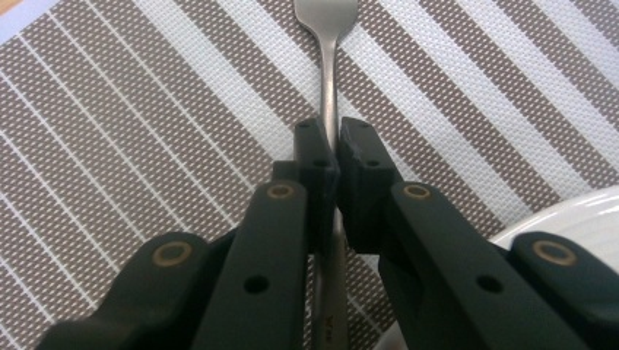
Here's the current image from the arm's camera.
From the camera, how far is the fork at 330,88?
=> Depth: 108 mm.
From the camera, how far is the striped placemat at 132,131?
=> Depth: 107 mm.
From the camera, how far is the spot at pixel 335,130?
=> Depth: 103 mm.
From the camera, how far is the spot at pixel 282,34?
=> Depth: 113 mm.
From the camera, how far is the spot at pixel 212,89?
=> Depth: 110 mm.
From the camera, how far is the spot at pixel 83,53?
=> Depth: 108 mm.
